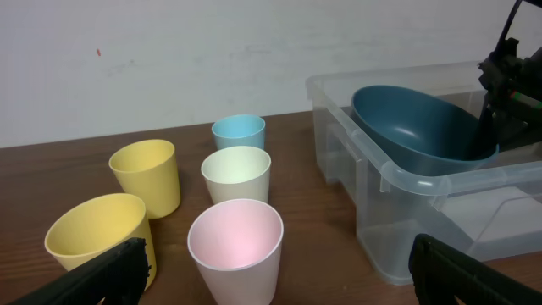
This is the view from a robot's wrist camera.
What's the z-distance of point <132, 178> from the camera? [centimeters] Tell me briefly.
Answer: Somewhere near 30.9cm.
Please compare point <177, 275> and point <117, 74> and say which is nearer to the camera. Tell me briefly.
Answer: Looks like point <177, 275>.
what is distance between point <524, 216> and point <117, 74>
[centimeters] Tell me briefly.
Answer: I'd say 61.8cm.
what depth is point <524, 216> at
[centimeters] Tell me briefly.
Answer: Roughly 22.7cm from the viewpoint.
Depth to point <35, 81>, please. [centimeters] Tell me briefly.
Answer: About 50.3cm.
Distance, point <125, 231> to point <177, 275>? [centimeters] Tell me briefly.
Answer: They're about 6.9cm apart.
